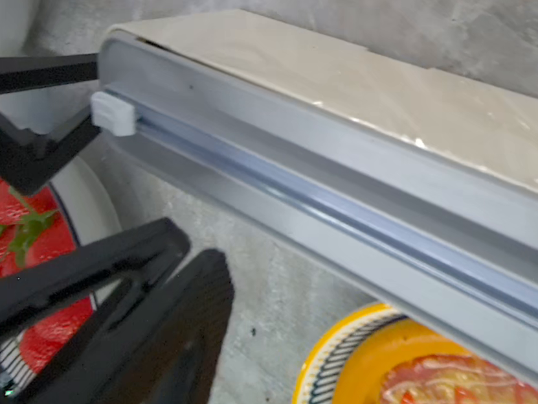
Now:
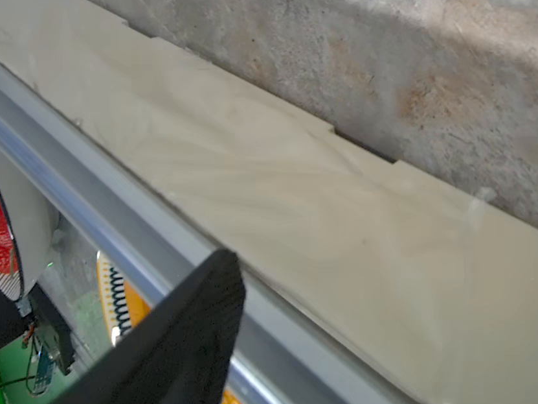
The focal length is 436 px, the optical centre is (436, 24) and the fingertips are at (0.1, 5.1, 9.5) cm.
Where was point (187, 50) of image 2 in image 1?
[488, 84]
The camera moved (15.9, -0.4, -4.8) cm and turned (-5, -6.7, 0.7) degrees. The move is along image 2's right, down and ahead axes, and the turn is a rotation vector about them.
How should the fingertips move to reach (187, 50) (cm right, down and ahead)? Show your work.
In image 1: (488, 84)
Lens distortion: small
With the camera's turn undone = (488, 84) rotated by (5, 6.7, -0.7) degrees = (541, 45)
Shift in x = 541 − 187 = 354 px
Pixels from centre = 541 − 436 = 105 px
Depth = (focal length × move right − pixels from centre × move ahead) ÷ shift = (436 × 15.9 − 105 × (-4.8)) ÷ 354 = (6932.4 − (-504)) ÷ 354 = 7436.4 ÷ 354 = 21.0 cm
Right of the camera = (x − centre x) × depth ÷ focal length = (187 − 436) × 21.0 ÷ 436 = -12.0 cm
Down from the camera = (y − centre y) × depth ÷ focal length = (50 − 24) × 21.0 ÷ 436 = 1.3 cm
Offset = (right, down, depth) − fingertips = (-12.0, 1.3, 21.0) − (0.1, 5.1, 9.5) = (-12.1, -3.8, 11.5) cm
Would the fingertips close on that exact spot? no
